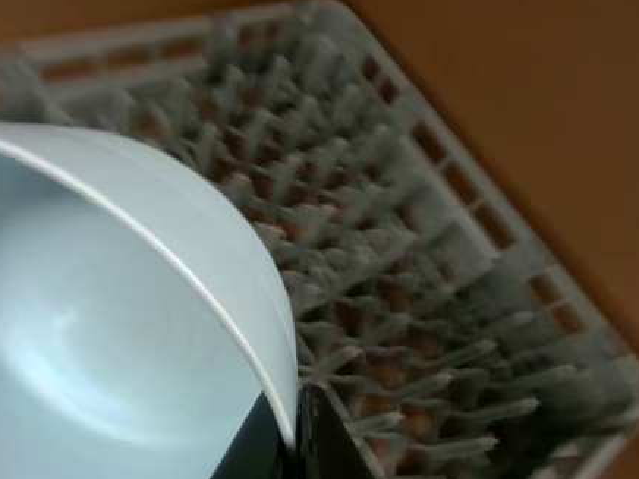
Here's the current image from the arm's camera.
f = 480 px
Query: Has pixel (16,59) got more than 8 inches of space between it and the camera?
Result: Yes
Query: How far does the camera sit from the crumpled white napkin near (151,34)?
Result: Not in view
